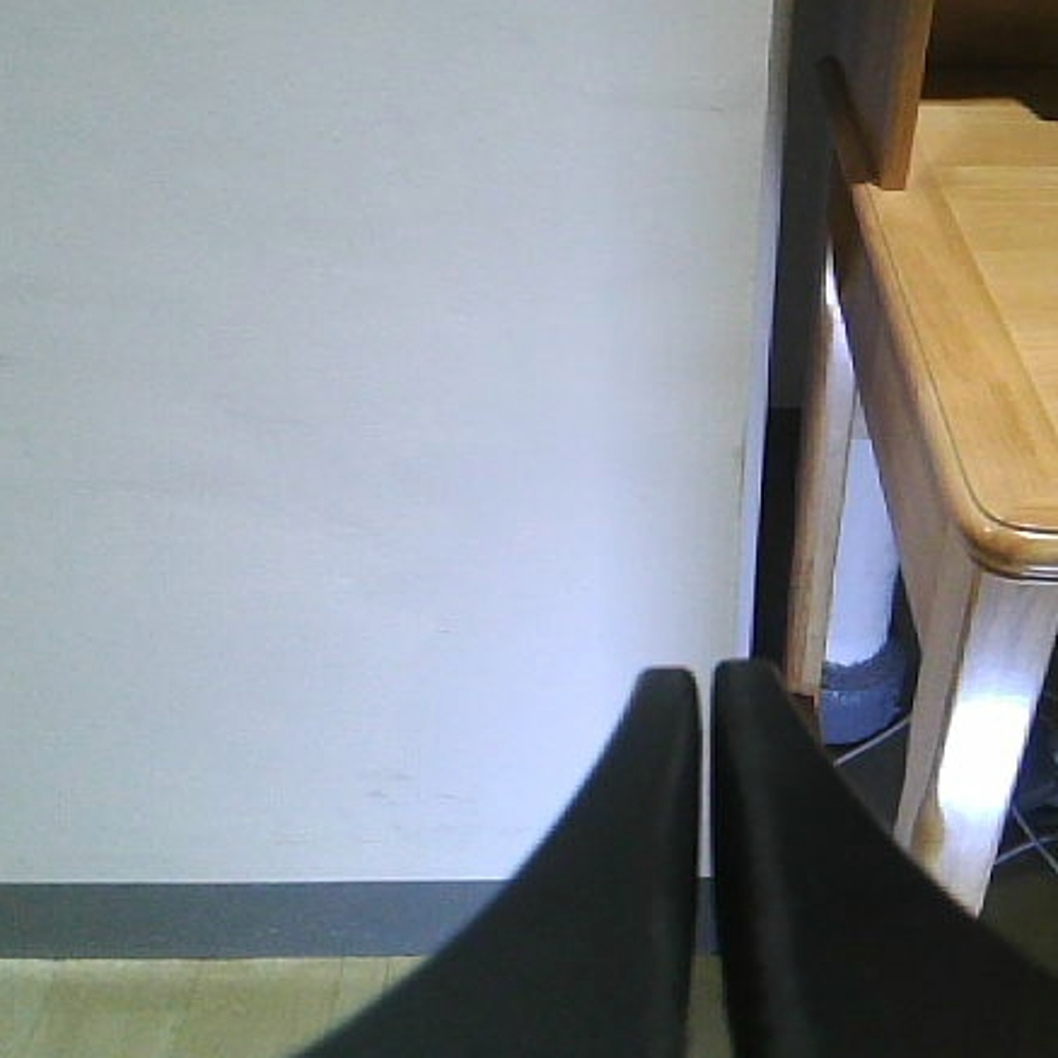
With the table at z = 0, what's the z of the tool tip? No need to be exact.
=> I'd estimate 18 centimeters.
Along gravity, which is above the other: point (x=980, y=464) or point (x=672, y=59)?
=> Point (x=672, y=59) is higher.
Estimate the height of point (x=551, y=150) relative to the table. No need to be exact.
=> Its height is 3 centimeters.
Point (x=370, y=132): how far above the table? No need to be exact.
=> It's 4 centimeters up.
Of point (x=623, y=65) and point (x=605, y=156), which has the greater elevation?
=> Point (x=623, y=65) is higher.
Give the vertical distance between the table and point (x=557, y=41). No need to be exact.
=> Its height is 9 centimeters.
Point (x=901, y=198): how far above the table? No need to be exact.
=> It's 0 centimeters up.
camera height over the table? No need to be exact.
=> It's 28 centimeters up.
